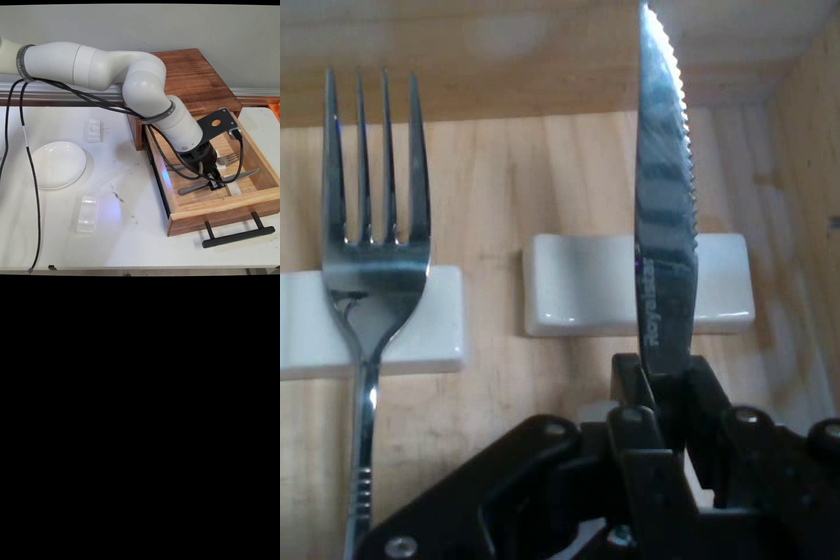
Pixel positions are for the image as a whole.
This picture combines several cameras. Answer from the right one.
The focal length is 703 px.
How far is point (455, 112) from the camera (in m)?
0.255
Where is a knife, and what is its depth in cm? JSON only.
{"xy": [666, 234], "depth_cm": 16.8}
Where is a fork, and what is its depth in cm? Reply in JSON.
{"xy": [371, 258], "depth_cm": 21.8}
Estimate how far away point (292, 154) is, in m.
0.252
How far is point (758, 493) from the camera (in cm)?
11.3
